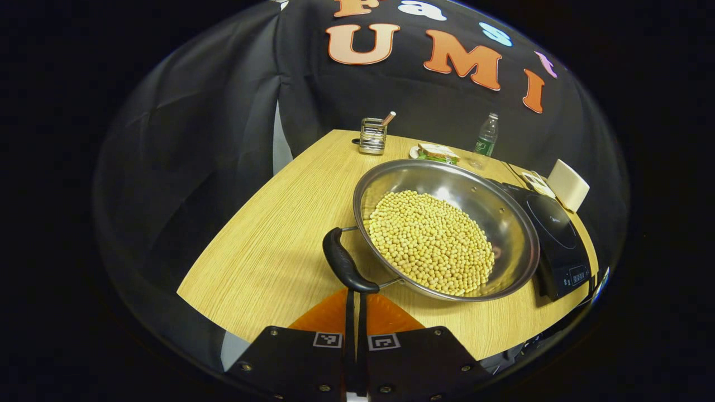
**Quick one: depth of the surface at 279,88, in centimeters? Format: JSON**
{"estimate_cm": 57.1}

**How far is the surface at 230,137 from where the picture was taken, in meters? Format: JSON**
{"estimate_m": 0.493}

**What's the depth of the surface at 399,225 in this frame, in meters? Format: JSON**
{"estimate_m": 0.248}

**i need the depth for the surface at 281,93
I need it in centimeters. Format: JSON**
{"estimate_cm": 59.2}

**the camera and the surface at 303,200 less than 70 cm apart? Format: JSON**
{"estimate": true}

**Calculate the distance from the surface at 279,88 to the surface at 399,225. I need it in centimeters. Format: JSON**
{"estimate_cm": 80.2}

